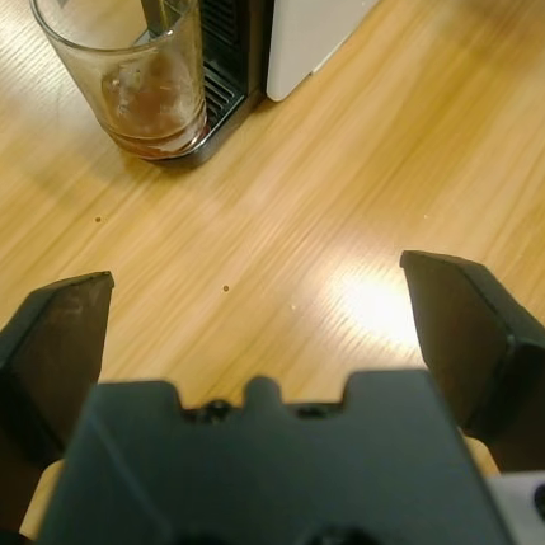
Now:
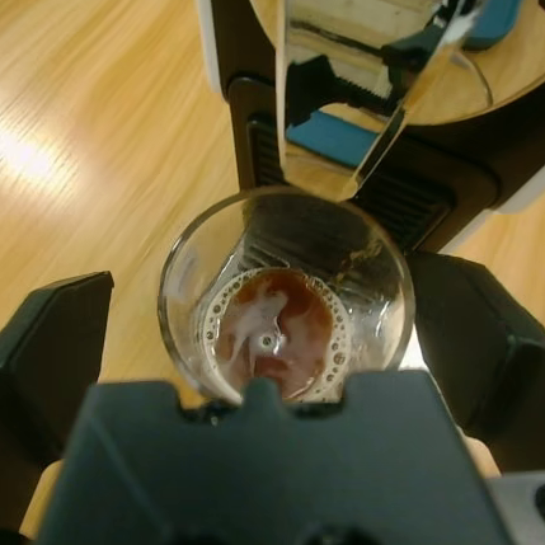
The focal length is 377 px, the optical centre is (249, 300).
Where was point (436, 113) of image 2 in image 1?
out of view
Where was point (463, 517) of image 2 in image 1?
on the gripper
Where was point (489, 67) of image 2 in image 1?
out of view
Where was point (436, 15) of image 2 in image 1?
out of view
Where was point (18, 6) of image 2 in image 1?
out of view
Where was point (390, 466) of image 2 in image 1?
on the gripper
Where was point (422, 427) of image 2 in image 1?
on the gripper
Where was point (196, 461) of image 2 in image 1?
on the gripper
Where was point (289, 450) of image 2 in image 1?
on the gripper
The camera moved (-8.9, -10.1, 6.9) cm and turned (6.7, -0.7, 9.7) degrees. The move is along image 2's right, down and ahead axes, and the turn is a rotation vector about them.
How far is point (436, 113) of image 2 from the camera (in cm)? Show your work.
Match in image 1: out of view, so can't triangulate
Depth ≈ 8.1 cm
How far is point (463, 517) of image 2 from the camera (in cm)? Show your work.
Match in image 1: it moves with the camera, so can't triangulate
Depth ≈ 4.1 cm
